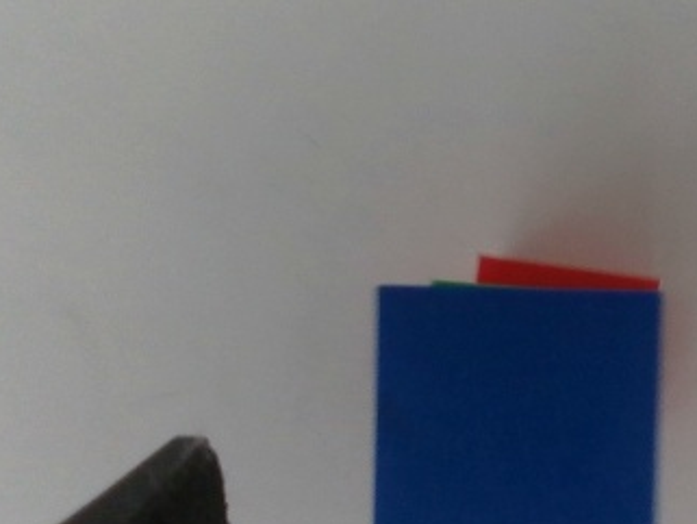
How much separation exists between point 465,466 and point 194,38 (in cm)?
21.5

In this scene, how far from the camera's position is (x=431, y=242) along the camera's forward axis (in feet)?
1.060

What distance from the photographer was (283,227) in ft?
1.106

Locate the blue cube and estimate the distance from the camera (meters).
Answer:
(520, 429), 0.182 meters

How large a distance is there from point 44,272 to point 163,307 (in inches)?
1.82

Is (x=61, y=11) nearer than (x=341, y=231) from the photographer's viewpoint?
No

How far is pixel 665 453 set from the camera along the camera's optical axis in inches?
11.84

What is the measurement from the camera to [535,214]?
31.5 cm

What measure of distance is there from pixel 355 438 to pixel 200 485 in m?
0.217

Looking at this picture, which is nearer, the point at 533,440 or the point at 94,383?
the point at 533,440

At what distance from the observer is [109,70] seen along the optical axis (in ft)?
1.170

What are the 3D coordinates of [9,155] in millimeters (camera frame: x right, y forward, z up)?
(-119, 366, 38)

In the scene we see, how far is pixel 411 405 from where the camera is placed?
0.186m

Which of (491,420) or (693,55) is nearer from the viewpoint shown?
(491,420)

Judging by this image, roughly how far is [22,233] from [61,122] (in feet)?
0.136

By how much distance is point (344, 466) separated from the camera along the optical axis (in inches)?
12.85

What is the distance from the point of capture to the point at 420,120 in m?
0.326

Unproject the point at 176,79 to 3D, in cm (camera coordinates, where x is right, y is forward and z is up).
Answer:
(-5.9, 35.0, 6.3)
